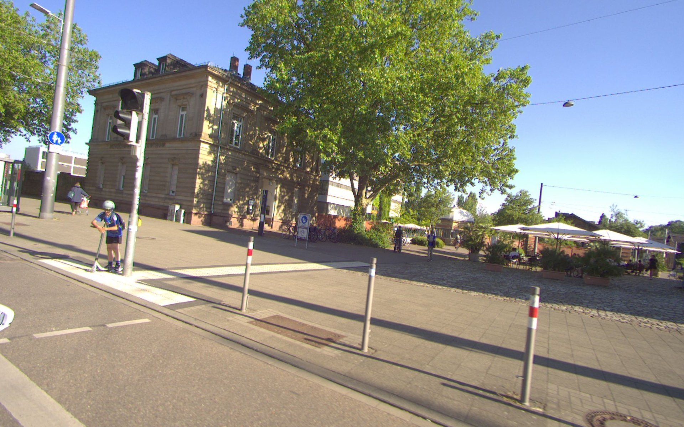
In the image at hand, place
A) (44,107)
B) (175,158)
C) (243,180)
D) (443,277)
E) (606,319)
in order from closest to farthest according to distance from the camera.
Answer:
(606,319) → (443,277) → (175,158) → (243,180) → (44,107)

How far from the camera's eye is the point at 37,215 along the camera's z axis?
16947 millimetres

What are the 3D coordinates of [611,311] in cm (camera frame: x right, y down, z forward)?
(666, 211, 872)

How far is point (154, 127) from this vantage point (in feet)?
87.6

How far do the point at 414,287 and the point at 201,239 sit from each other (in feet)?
33.6

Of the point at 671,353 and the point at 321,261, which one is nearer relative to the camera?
the point at 671,353

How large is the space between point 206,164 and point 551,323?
21.4m

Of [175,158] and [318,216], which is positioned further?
[318,216]

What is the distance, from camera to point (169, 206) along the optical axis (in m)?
23.2

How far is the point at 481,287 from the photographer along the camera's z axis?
1095cm

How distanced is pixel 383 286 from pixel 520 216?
41147 mm

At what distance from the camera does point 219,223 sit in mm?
24165

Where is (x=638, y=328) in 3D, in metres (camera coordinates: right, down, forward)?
(5.96, 2.06, 7.11)

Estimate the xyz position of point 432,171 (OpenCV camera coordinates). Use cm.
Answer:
(795, -442, 3145)

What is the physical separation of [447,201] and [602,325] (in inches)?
1289

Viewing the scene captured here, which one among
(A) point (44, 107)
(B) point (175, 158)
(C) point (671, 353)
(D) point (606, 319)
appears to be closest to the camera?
(C) point (671, 353)

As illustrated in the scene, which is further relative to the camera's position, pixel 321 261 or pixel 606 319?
pixel 321 261

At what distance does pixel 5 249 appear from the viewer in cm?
829

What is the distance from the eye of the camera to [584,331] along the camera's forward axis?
6.49 meters

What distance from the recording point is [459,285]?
35.8 ft

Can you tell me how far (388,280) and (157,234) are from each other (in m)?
10.7

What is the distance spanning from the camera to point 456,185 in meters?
30.3

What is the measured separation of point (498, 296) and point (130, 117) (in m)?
9.39
